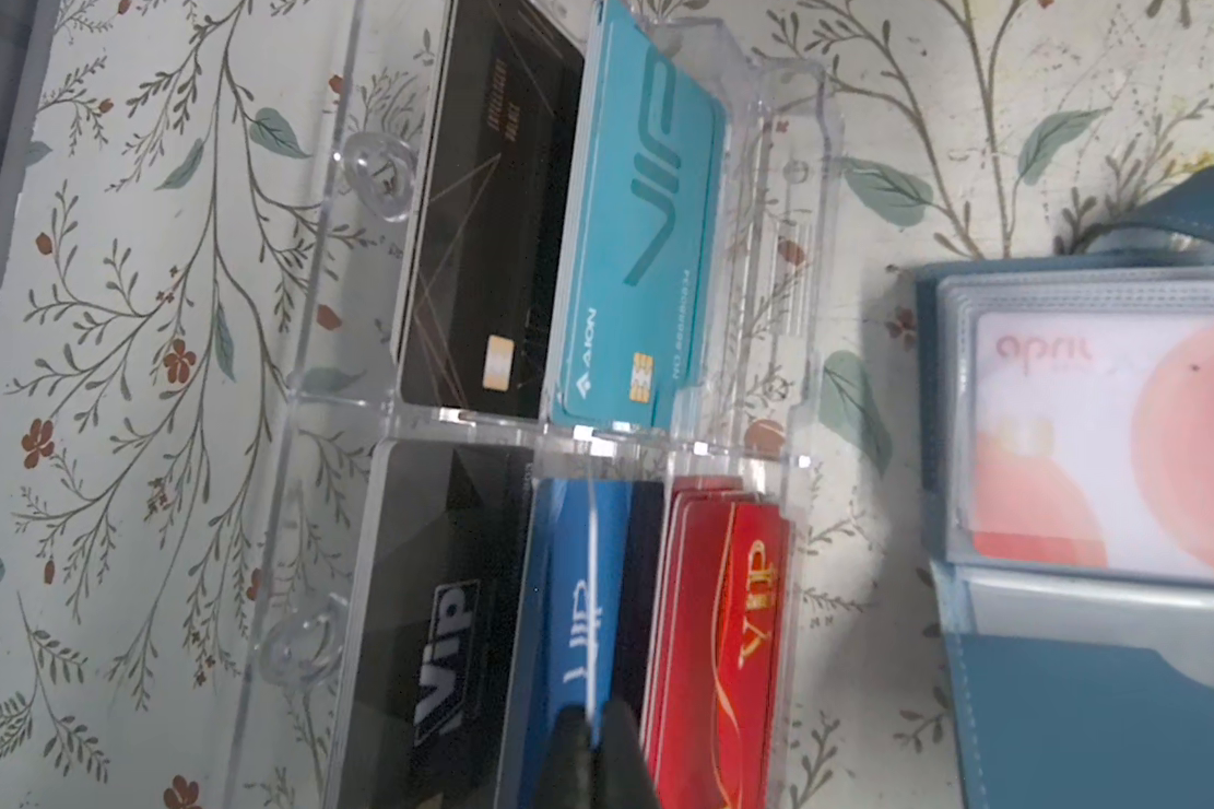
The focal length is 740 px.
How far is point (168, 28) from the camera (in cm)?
31.4
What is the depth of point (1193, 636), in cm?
15.8
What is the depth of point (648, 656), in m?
0.16
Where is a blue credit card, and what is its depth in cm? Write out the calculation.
Pixel: (657, 126)
Opposite edges: (621, 421), (664, 54)
Span in the image = sqrt((664 - 621)^2 + (421 - 54)^2) = 370 px
Real span: about 8.5 cm
Distance = focal length * real span / span in the image = 740 * 8.5 / 370 = 17.0 cm
